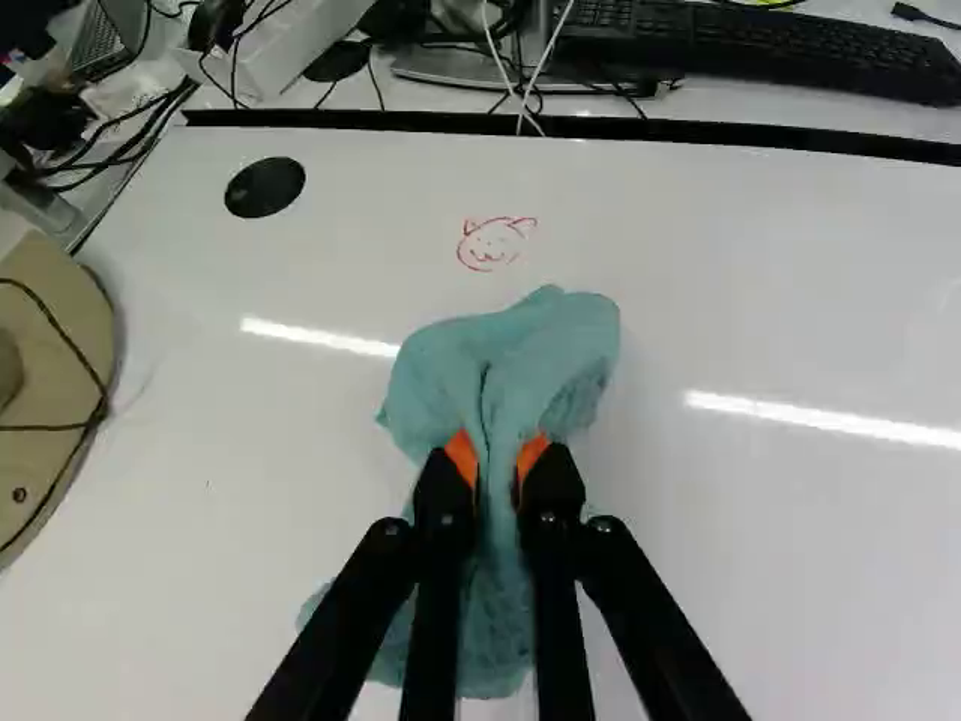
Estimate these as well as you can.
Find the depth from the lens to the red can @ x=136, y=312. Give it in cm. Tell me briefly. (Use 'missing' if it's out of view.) missing
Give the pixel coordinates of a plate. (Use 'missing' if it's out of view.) missing
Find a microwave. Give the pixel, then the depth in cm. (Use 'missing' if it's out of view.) missing
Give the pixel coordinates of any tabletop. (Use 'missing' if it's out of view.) x=781, y=361
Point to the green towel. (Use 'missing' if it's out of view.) x=518, y=361
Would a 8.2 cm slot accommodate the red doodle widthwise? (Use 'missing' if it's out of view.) yes
